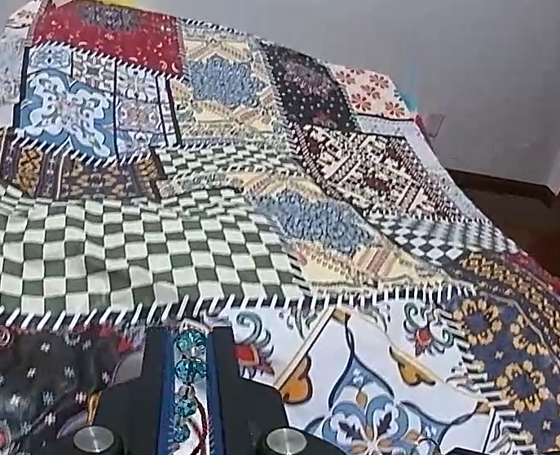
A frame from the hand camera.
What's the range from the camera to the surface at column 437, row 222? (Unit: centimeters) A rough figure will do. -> 65
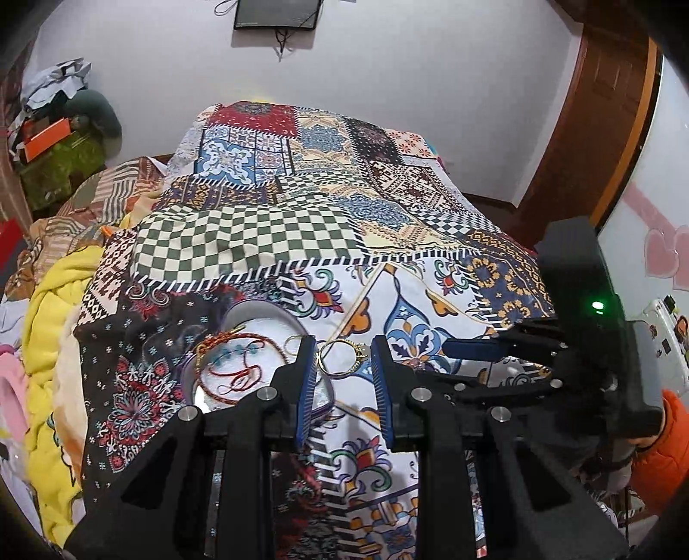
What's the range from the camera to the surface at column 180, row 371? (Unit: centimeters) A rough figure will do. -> 16
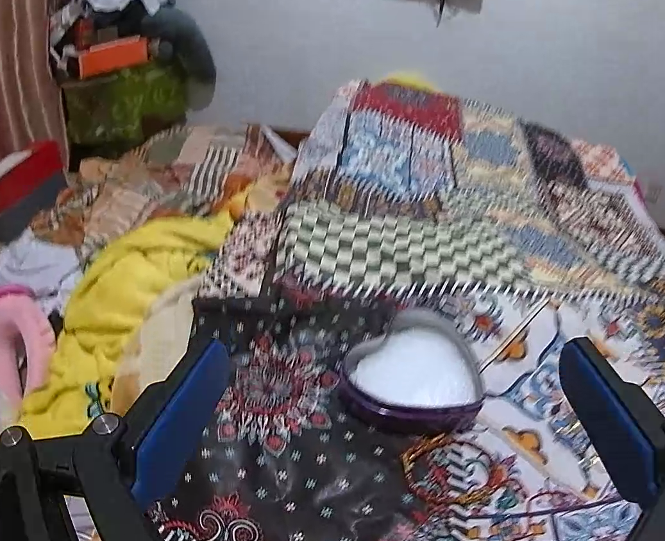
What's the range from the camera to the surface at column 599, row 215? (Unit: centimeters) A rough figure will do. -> 63
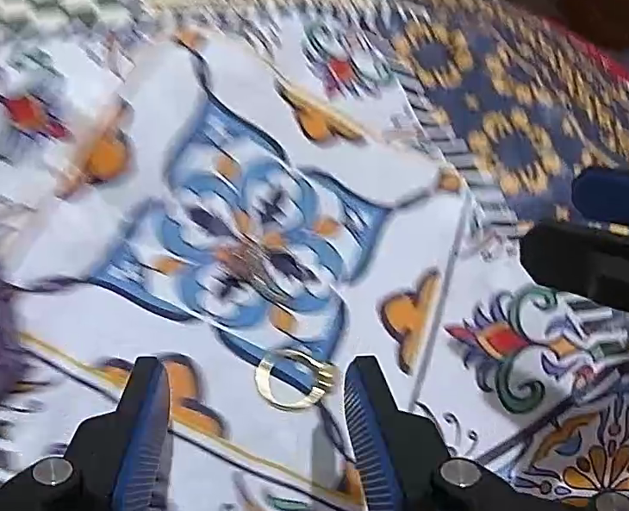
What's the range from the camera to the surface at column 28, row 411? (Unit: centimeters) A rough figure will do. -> 13
